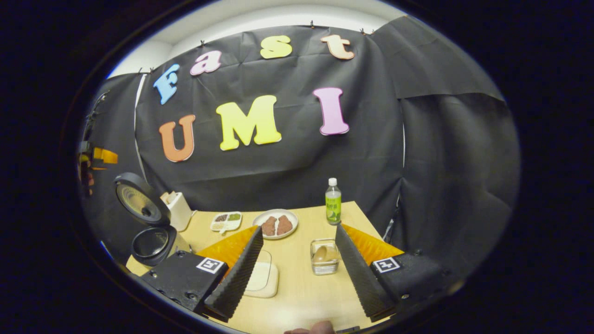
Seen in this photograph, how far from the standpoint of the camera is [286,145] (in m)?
0.83

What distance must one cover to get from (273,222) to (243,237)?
569 mm

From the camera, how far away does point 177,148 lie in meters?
0.69

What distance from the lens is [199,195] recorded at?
813mm

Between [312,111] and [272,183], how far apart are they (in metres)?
0.52

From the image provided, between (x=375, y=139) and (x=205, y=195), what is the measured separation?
3.769 feet

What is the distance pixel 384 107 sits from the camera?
0.76 meters

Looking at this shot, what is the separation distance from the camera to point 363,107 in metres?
0.77

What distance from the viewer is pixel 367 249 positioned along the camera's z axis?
0.284ft

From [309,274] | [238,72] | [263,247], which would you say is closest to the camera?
[309,274]

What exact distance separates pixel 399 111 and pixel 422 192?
24.25 inches

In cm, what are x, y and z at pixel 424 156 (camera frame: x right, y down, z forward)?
(74.6, -9.3, 62.8)

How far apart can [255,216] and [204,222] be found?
29.6 cm

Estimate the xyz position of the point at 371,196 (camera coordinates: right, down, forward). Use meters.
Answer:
(0.499, 0.201, 0.904)

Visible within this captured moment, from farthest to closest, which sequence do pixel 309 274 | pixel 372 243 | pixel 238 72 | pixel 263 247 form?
pixel 238 72, pixel 263 247, pixel 309 274, pixel 372 243

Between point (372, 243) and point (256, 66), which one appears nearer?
point (372, 243)

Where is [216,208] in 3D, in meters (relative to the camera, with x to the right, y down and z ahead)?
(-0.538, 0.289, 0.871)

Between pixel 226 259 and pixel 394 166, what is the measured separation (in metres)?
1.04

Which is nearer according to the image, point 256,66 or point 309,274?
point 309,274

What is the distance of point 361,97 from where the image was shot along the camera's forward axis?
0.76 metres

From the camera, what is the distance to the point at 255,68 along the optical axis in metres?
0.69

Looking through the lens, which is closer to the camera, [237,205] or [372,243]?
[372,243]

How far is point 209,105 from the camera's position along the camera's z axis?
718 millimetres
